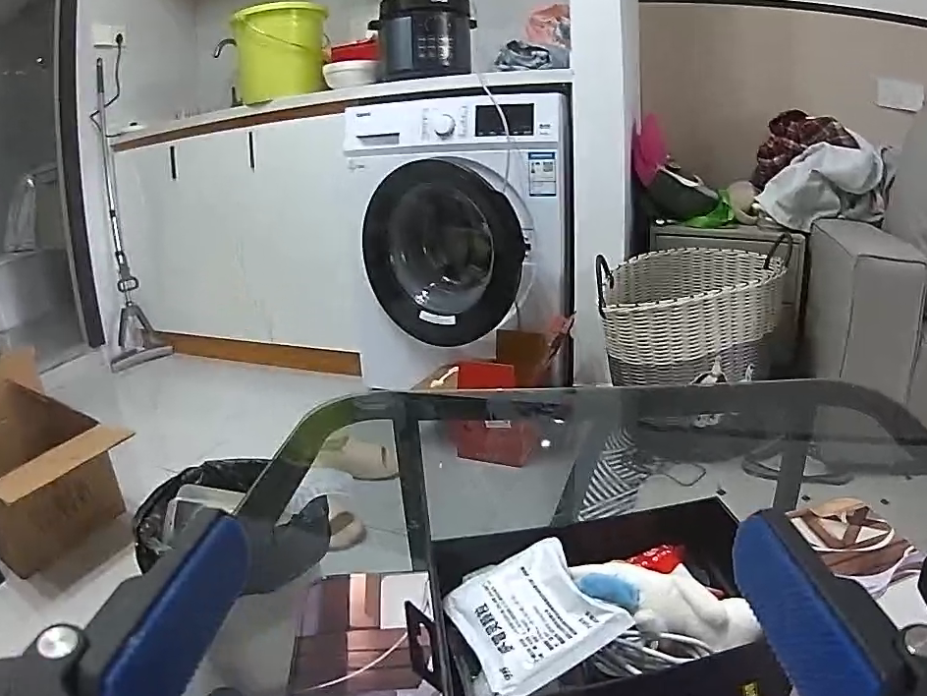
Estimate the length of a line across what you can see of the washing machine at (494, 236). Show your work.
Physical span ~ 56.6 cm
Edge pixels: (356, 246), (571, 231)
Span in the image = sqrt((571 - 356)**2 + (246 - 231)**2) = 216 px
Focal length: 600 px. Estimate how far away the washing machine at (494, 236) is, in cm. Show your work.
Depth = focal length * physical span / span in the image = 600 * 56.6 / 216 = 157.2 cm
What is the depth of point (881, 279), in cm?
104.7
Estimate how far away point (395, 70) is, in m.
1.532
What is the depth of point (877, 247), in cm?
111.9
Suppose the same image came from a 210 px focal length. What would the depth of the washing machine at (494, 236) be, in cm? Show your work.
Depth = focal length * physical span / span in the image = 210 * 56.6 / 216 = 55.0 cm
